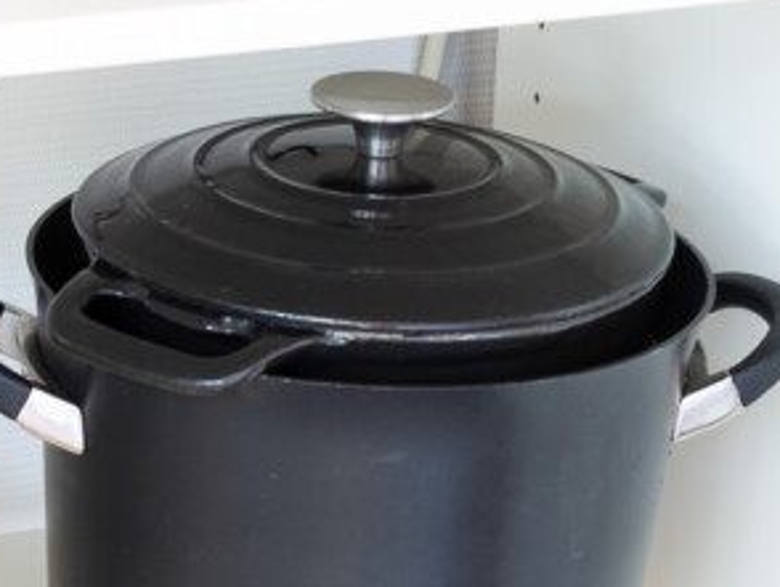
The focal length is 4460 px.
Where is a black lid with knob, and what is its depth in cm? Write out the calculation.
Pixel: (378, 224)
Edge pixels: (72, 203), (669, 240)
Span in pixels = sqrt((669 - 72)^2 + (240 - 203)^2) = 598 px
Actual span ≈ 20.9 cm
Depth = focal length * actual span / span in pixels = 4460 * 20.9 / 598 = 155.9 cm
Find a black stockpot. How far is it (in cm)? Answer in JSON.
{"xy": [351, 458], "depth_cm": 152.2}
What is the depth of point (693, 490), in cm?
175.2
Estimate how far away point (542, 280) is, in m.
1.52
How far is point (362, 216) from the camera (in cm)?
155.2
